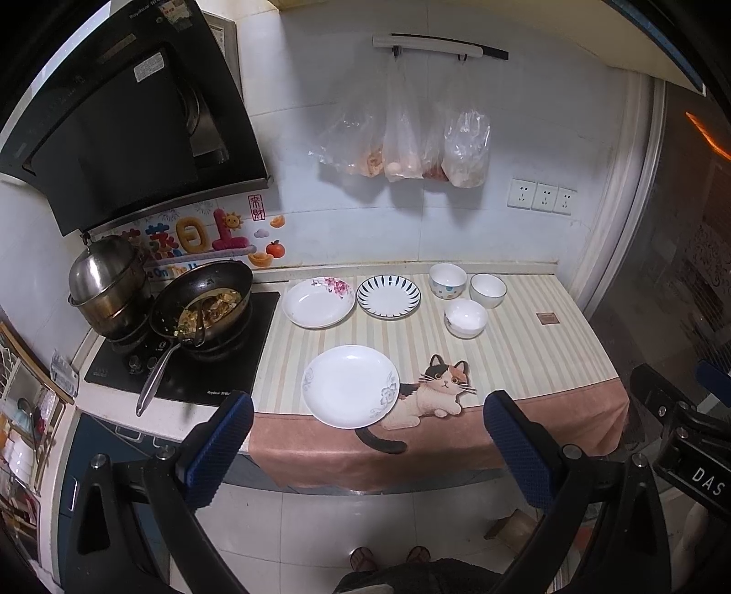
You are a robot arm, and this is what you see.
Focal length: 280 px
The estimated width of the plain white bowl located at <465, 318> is 4.5 inches.
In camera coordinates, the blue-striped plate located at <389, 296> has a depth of 31.8 inches.
